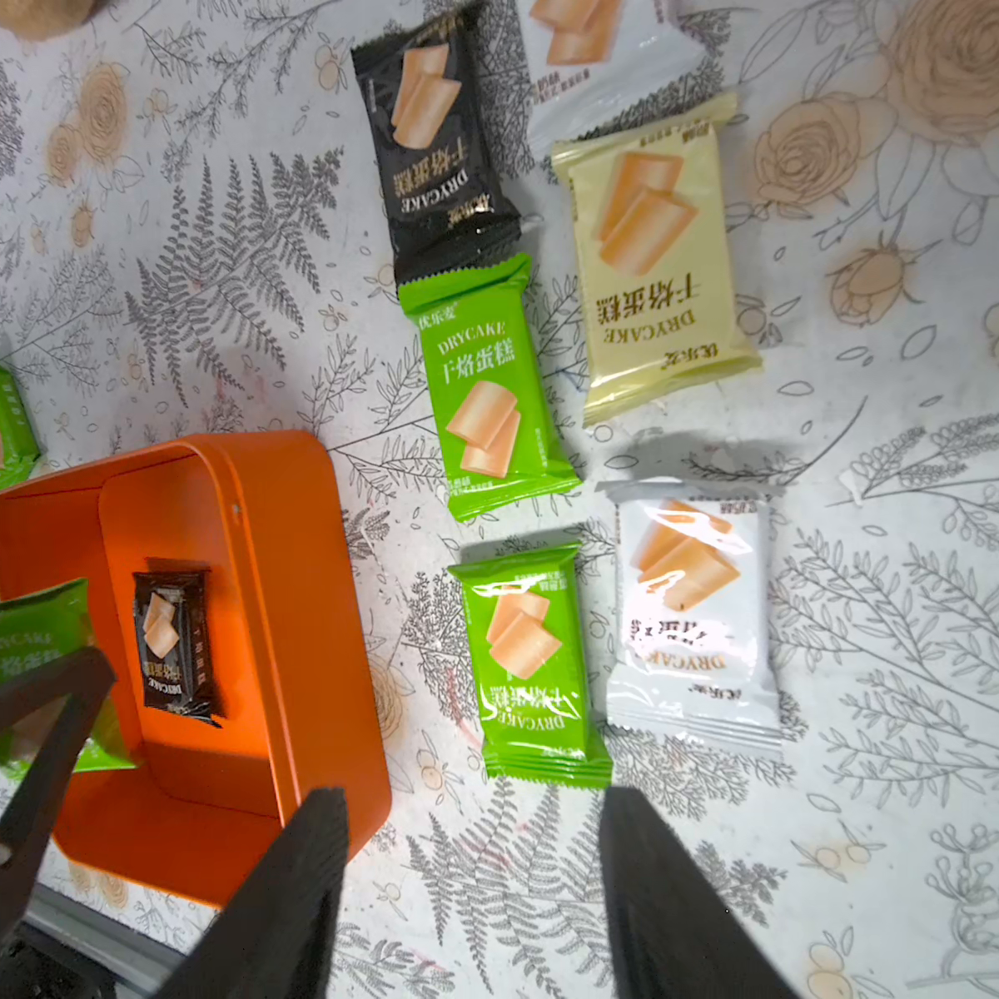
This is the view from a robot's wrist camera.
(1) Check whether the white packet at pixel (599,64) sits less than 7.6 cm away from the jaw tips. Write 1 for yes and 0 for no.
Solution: 0
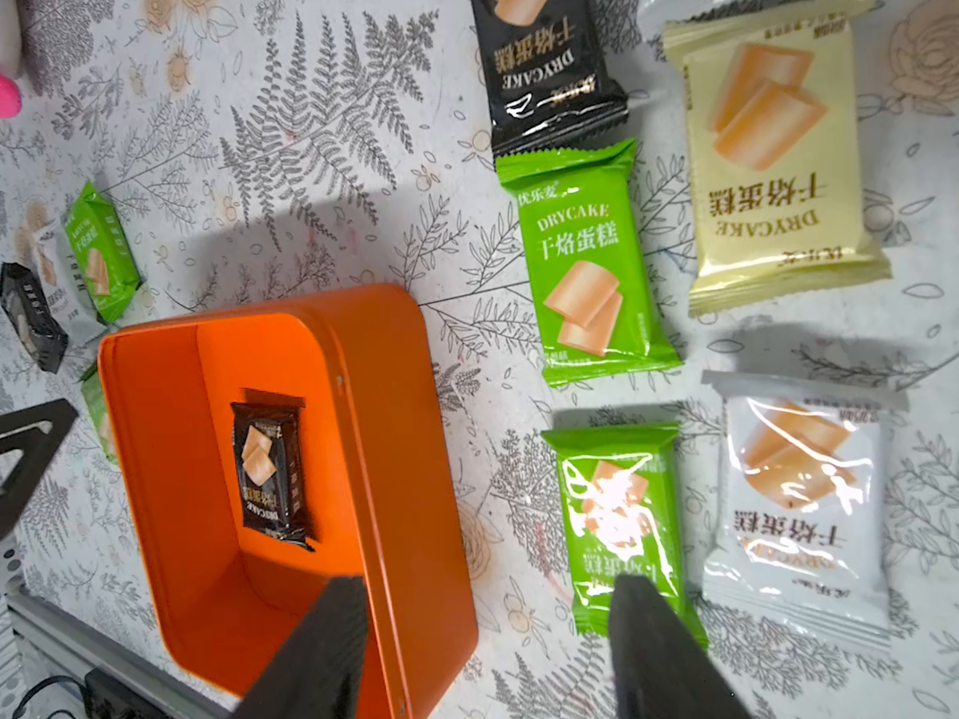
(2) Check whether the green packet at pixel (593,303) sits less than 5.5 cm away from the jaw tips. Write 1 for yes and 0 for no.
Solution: 0
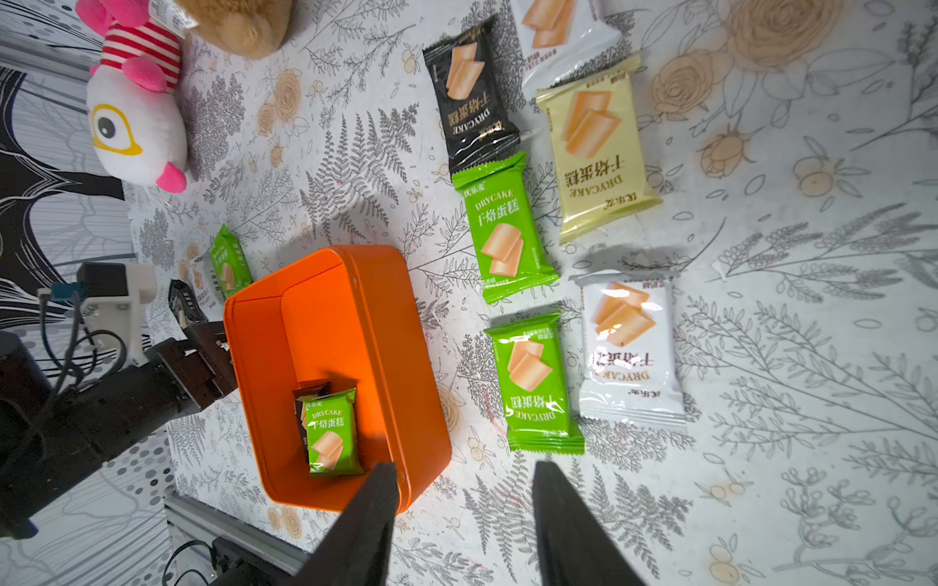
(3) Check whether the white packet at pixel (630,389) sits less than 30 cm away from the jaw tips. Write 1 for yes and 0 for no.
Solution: 1
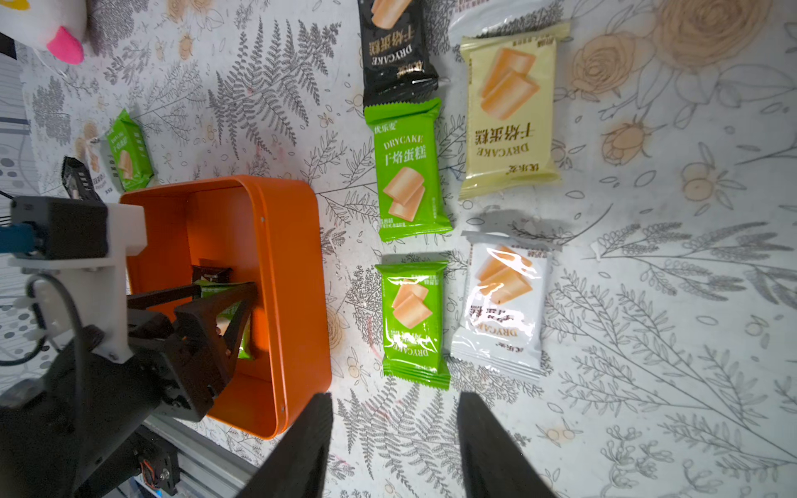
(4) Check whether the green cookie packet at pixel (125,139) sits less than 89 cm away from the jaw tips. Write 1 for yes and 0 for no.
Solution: 1
